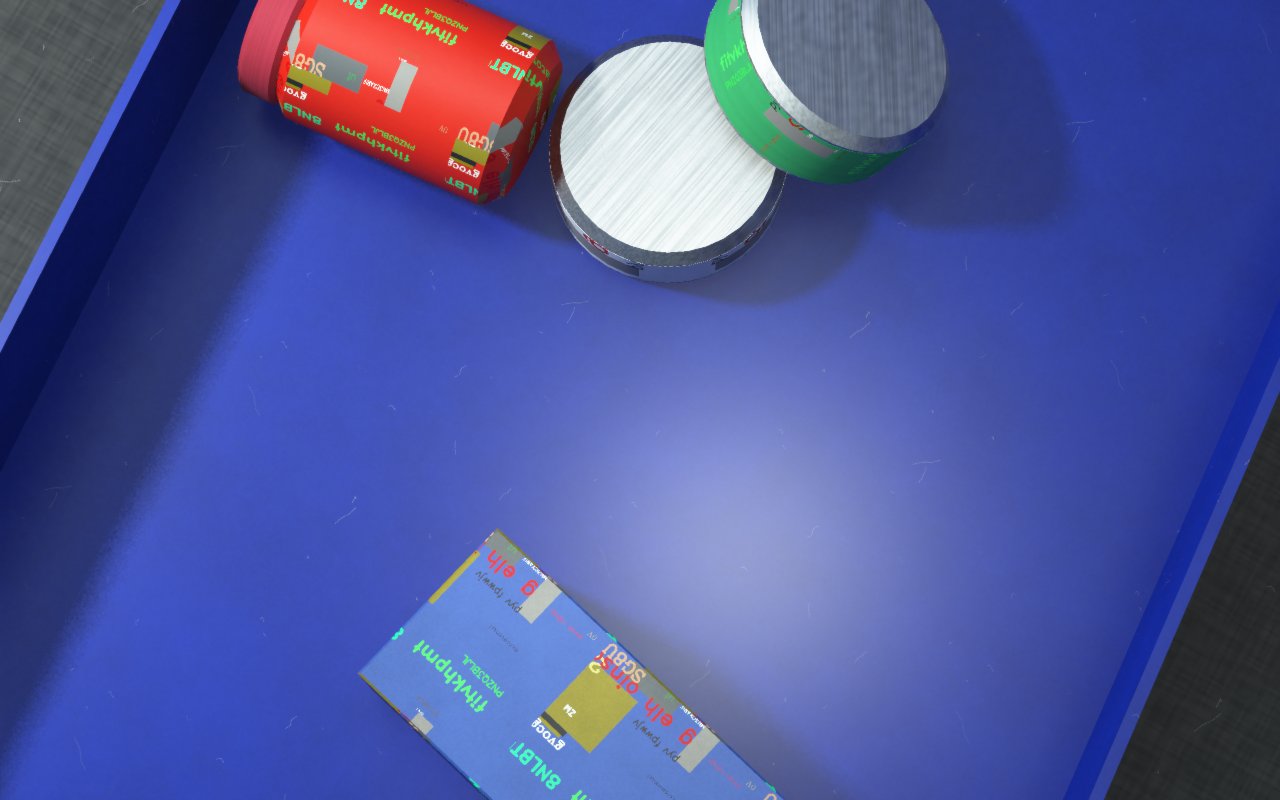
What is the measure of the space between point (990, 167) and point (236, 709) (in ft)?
1.098

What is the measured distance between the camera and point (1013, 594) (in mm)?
1079

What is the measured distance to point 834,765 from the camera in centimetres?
106.8

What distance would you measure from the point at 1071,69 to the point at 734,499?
203 millimetres

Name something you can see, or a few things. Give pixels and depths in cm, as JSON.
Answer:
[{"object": "can", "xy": [657, 165], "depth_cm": 107.2}]

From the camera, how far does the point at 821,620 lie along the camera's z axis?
42.41 inches

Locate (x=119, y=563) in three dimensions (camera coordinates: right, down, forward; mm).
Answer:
(-185, 58, 1080)

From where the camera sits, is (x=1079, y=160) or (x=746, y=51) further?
(x=1079, y=160)

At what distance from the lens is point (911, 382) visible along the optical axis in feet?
3.587

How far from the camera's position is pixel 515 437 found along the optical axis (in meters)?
1.089

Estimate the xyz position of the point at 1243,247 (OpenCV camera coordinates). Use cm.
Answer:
(21.9, -5.5, 110.3)

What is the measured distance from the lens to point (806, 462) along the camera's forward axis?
108.8cm

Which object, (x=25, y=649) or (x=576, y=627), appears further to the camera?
(x=25, y=649)

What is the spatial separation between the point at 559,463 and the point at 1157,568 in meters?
0.216

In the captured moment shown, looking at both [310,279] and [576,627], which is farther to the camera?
[310,279]

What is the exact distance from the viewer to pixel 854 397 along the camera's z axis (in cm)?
109.2

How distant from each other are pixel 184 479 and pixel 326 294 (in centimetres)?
8.4

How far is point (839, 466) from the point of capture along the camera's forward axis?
1088mm
